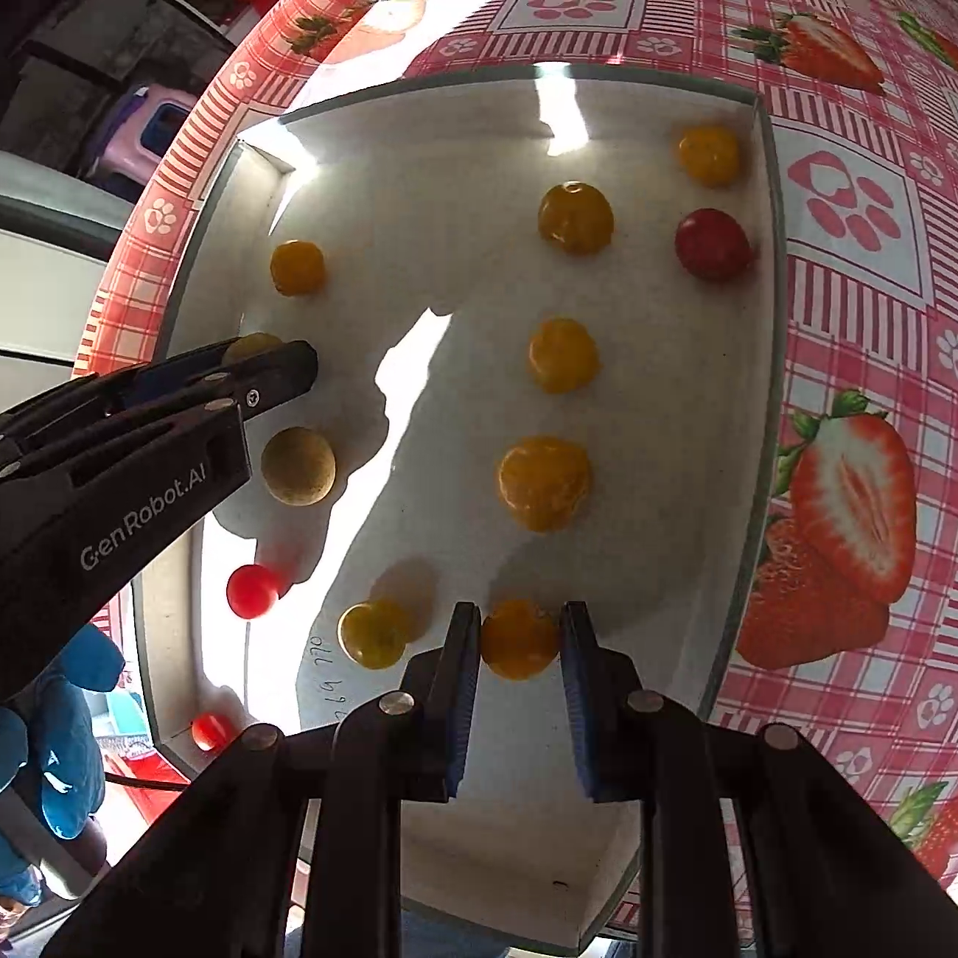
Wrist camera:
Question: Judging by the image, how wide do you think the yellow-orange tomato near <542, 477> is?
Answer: About 22 mm

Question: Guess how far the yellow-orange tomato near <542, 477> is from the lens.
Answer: About 109 mm

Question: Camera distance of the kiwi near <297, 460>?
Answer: About 127 mm

